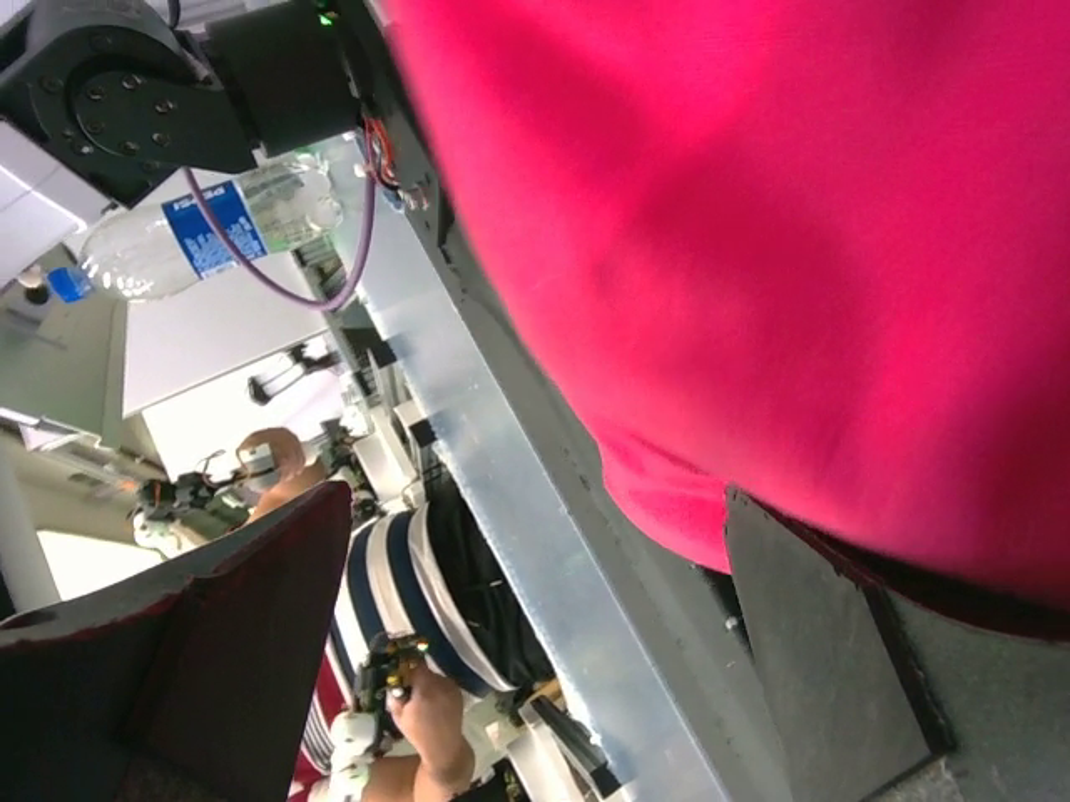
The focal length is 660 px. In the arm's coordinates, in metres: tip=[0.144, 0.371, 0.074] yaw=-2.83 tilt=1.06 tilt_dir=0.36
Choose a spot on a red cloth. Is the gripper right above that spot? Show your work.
Red cloth: at (766, 226)
Spot straight below the gripper: (628, 446)
Offset right in the image ≈ 0.014 m
Offset up in the image ≈ 0.070 m
Image right, in the arm's axes = (cos(yaw), sin(yaw)) = (cos(-2.83), sin(-2.83)) = (-0.952, -0.307)
Image up, in the arm's axes = (-sin(yaw), cos(yaw)) = (0.307, -0.952)
Move = offset right × image right + offset up × image up = 0.014 × (-0.952, -0.307) + 0.070 × (0.307, -0.952) = (0.008, -0.071) m
Goal = tip + move = (0.144, 0.371) + (0.008, -0.071) = (0.152, 0.300) m
Length of the move = √(0.008² + (-0.071)²) = 0.071 m
Lined up (within 0.02 m)? 0.071 ≥ 0.02, so no
